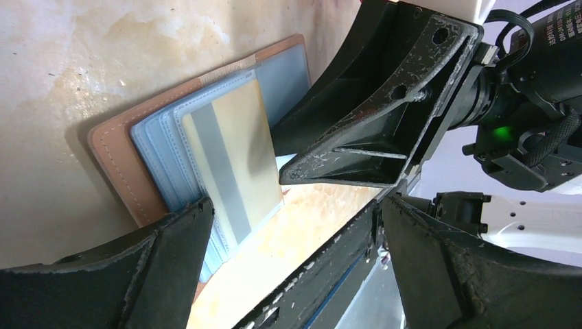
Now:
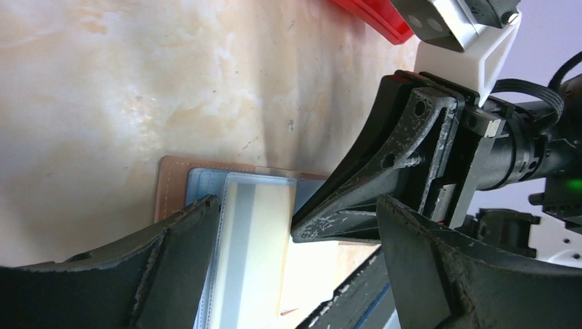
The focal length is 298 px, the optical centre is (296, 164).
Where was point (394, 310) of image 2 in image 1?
[356, 293]
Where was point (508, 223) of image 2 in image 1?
[462, 203]
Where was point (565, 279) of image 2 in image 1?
on the gripper
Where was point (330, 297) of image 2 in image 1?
[295, 271]
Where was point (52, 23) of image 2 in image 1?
out of view
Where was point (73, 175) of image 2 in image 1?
out of view
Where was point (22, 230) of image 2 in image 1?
out of view
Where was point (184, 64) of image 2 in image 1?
out of view
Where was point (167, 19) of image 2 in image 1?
out of view
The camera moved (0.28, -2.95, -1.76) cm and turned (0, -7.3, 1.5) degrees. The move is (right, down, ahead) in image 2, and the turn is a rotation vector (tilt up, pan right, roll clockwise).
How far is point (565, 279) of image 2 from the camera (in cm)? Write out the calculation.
Match in image 1: it moves with the camera, so can't triangulate
Depth by eye: about 4.6 cm
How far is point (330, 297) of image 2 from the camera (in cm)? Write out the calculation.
Match in image 1: (295, 271)
Lens distortion: small
Corrected for the turn = (295, 271) rotated by (0, 7.3, -1.5) degrees = (336, 271)
Shift in y = 271 - 297 = -26 px
Pixels from centre = 271 - 164 = 107 px
Depth = (focal length * move down - pixels from centre * move ahead) / shift = (298 * (-2.95) - 107 * (-1.76)) / (-26) = (-879.1 - (-188.32)) / (-26) = -690.78 / (-26) = 26.6 cm
